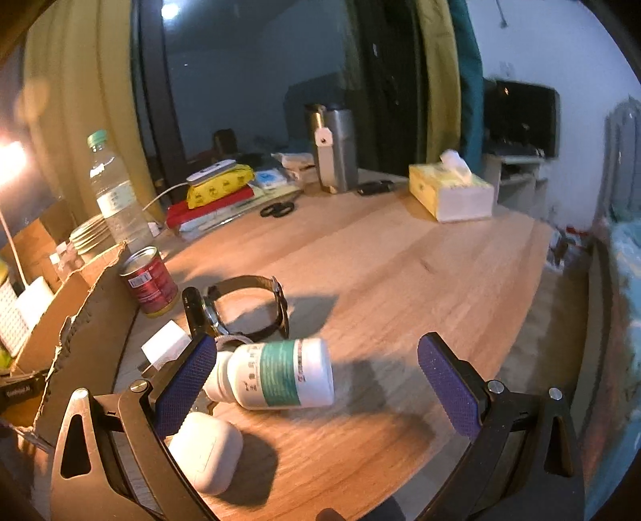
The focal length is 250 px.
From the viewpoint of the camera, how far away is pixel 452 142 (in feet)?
2.523

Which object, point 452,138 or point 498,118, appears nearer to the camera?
point 452,138

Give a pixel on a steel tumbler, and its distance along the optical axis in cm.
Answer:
(335,148), 37.5 cm

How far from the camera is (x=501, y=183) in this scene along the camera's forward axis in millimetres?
787

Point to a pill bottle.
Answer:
[281,376]

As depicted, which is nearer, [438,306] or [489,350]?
[489,350]

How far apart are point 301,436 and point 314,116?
418 mm

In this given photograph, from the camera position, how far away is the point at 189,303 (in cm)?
21.7

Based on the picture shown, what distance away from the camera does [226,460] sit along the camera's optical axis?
9.6cm

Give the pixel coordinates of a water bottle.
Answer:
(112, 196)

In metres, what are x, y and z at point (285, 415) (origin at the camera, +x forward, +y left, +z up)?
(0.136, 0.020, -0.098)

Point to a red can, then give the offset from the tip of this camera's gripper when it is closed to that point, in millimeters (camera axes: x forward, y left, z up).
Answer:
[150,280], offset (85, 173, 17)

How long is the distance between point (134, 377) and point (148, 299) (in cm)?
8.7

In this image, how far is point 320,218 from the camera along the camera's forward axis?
0.361 metres

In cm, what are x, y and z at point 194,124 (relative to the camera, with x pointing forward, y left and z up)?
(50.6, 31.3, 35.4)

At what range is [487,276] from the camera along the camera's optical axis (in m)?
0.202

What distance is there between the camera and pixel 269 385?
0.118m

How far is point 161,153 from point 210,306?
0.526 metres

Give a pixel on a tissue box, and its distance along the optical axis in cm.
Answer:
(453, 192), 27.0 cm

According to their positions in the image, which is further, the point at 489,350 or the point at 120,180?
the point at 120,180

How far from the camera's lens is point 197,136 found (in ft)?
1.723

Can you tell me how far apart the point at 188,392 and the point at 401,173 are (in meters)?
1.108

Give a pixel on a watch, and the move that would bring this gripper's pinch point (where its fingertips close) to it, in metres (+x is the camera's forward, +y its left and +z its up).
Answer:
(248,308), offset (0.097, 0.066, -0.008)
